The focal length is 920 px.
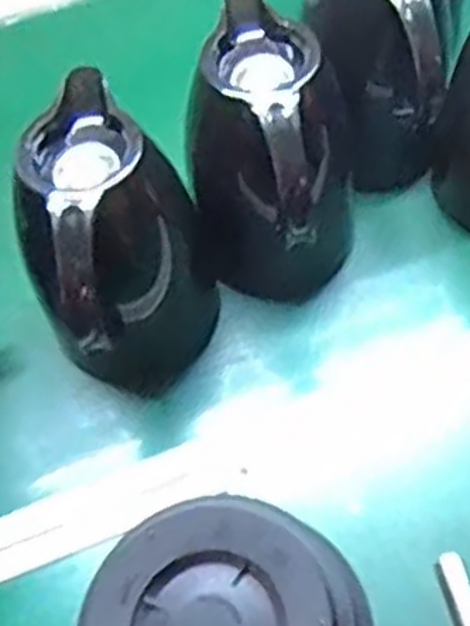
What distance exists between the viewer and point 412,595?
594 mm

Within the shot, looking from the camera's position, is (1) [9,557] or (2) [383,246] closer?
(1) [9,557]

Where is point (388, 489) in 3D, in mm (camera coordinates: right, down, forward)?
(108, 124, 644)

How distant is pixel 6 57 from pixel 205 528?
2.090 feet

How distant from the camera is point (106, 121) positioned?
58.2cm

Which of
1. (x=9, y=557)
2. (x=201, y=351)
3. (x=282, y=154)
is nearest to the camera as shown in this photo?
(x=282, y=154)

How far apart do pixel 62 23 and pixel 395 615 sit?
631mm

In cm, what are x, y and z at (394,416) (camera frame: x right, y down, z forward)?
(11.9, 7.7, 67.7)

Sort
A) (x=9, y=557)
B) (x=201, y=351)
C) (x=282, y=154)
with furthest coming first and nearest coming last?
(x=201, y=351)
(x=9, y=557)
(x=282, y=154)

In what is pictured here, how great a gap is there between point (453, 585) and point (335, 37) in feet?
1.30

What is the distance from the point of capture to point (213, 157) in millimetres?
637

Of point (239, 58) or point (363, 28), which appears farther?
point (363, 28)

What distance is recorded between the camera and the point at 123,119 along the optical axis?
1.873ft

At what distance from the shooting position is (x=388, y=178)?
0.73 metres

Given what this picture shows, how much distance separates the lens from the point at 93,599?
42.3cm

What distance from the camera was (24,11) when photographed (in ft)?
2.97

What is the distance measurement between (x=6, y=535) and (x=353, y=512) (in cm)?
23.8

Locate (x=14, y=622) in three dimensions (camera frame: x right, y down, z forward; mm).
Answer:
(-142, 200, 613)

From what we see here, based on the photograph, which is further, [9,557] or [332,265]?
[332,265]

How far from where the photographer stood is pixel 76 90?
1.887ft

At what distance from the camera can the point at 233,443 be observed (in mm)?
661

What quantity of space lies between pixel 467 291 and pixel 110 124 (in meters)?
0.32

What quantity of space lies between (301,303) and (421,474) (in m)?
0.16
